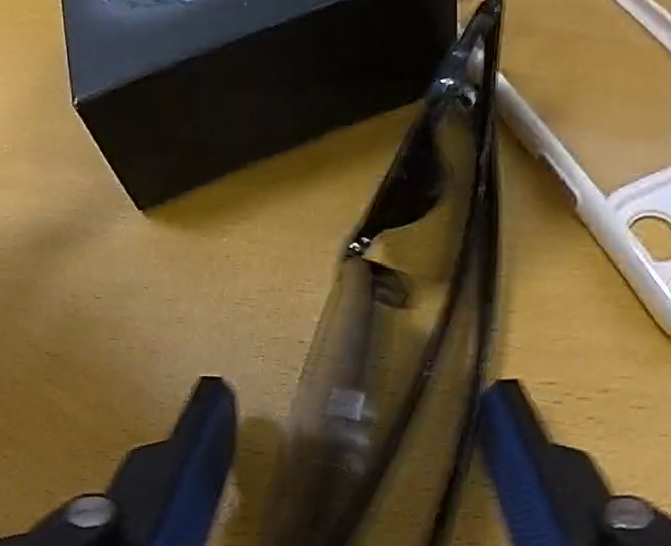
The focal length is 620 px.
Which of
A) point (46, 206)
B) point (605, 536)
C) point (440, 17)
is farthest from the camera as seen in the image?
point (46, 206)

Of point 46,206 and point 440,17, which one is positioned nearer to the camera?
point 440,17

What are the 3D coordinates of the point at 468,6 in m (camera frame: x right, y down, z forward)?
(0.045, -0.091, 0.195)

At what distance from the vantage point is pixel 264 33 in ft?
0.45

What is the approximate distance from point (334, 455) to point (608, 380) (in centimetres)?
6.3

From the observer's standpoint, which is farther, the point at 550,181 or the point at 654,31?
the point at 654,31

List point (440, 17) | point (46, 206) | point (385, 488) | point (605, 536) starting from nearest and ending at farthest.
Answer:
point (605, 536) < point (385, 488) < point (440, 17) < point (46, 206)

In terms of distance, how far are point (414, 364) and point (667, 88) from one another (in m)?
0.12

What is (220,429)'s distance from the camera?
0.364 ft

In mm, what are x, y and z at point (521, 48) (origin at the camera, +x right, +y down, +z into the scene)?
(60, -71, 183)

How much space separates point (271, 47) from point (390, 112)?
0.05 m

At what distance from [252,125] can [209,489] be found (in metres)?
0.10

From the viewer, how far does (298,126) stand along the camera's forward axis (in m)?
0.17

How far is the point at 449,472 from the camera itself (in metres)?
0.12

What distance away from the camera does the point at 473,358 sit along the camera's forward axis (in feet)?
0.43

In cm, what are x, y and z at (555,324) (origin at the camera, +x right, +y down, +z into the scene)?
(5.0, 1.2, 13.7)

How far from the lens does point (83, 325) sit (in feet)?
0.50

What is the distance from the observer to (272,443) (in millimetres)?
133

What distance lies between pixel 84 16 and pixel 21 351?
9.2 cm

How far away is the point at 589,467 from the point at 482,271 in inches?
2.34

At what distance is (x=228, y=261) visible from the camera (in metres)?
0.16

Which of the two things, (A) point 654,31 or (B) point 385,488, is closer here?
(B) point 385,488

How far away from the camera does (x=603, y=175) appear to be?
15.5 cm
